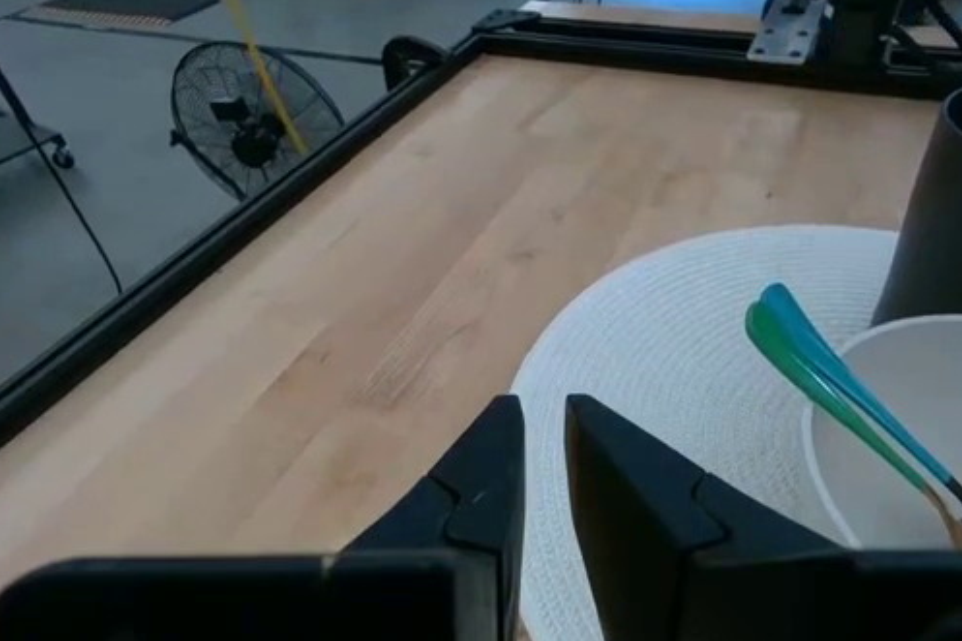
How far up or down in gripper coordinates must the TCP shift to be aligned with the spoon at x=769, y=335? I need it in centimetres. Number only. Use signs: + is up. -3.2
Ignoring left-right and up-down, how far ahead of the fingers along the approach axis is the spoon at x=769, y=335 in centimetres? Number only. 11.3
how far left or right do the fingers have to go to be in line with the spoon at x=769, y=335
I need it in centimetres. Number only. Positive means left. -9.4
